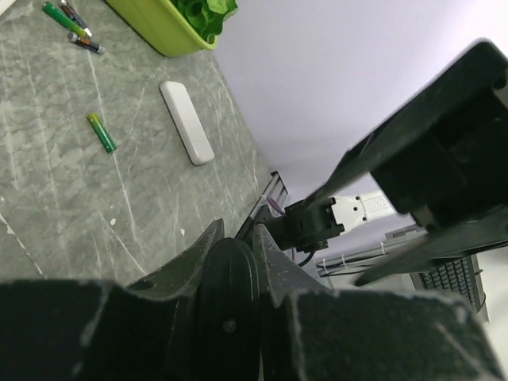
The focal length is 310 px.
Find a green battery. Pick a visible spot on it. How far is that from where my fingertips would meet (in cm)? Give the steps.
Where the fingertips would meet: at (240, 229), depth ~ 14.9 cm
Green battery: at (94, 119), depth ~ 32.3 cm
Ahead = object depth - fingertip depth = 32.3 - 14.9 = 17.4 cm
Right of the fingertips ~ -16.0 cm
Down from the fingertips ~ -9.4 cm
Total distance = sqrt(ahead**2 + right**2 + down**2) = sqrt(17.4**2 + (-16.0)**2 + (-9.4)**2) = 25.4 cm
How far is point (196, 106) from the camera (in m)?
0.557
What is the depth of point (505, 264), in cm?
78.7
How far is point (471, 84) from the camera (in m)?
0.152
